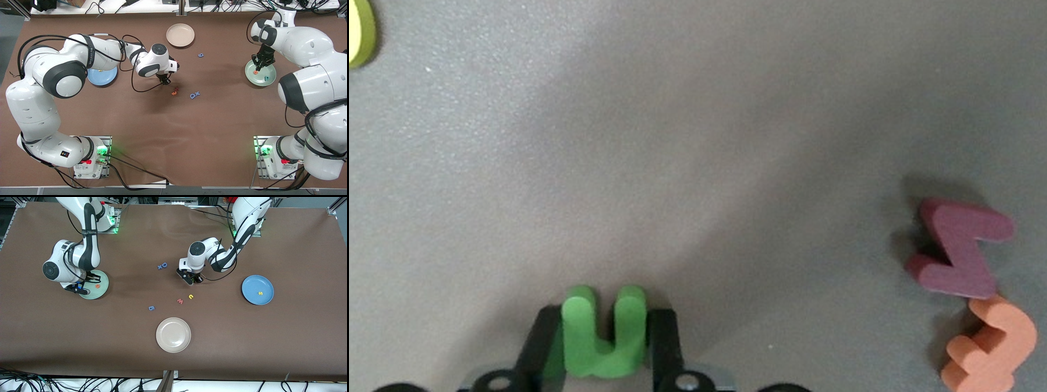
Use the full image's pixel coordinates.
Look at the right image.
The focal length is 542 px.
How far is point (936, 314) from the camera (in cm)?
15.4
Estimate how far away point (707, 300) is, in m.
0.15
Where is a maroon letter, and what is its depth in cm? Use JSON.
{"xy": [958, 244], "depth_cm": 14.3}
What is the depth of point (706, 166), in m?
0.15
